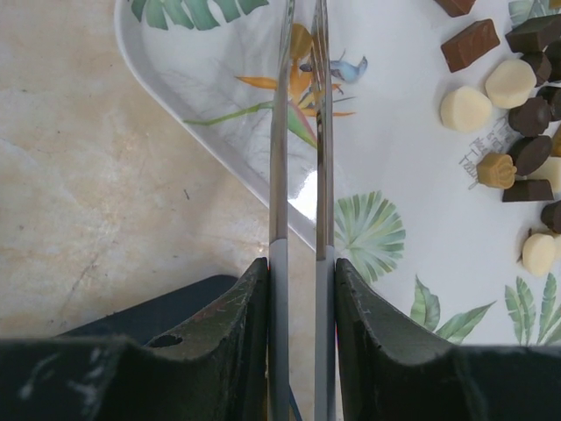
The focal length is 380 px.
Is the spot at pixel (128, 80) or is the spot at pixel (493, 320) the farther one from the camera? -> the spot at pixel (493, 320)
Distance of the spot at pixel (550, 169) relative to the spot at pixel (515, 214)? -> 4.5 cm
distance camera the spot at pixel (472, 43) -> 24.2 cm
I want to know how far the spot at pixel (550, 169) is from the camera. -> 27.2 cm
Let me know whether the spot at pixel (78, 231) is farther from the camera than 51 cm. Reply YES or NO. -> NO
